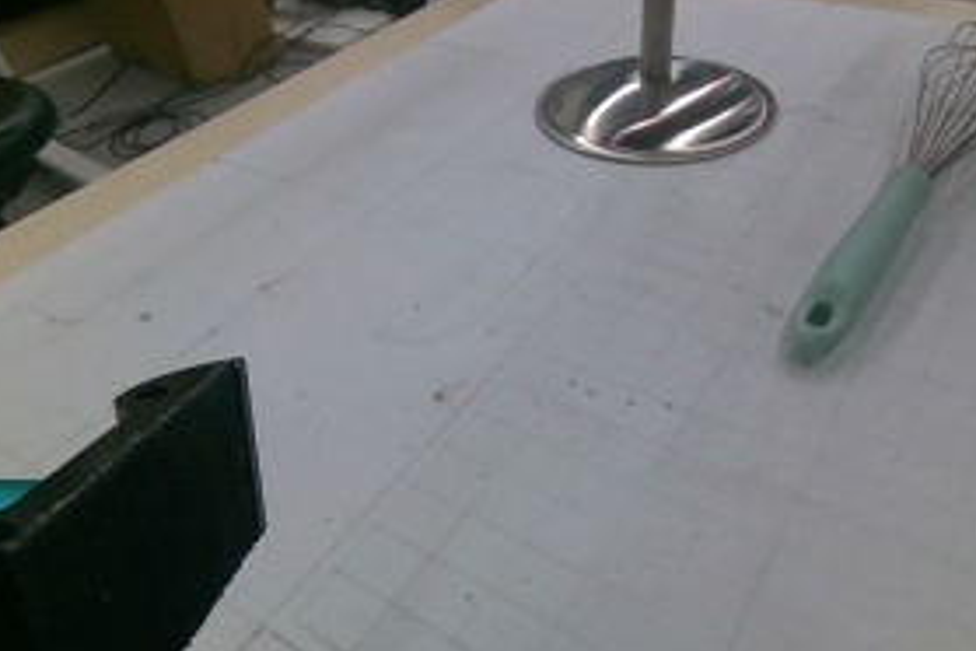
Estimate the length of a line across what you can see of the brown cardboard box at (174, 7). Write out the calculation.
Real size ≈ 46.8 cm
Endpoints: (92, 7), (264, 7)
Size in the image = 264 - 92 = 172 px
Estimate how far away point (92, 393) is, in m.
0.313
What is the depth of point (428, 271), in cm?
36.4
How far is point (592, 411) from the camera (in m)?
0.293
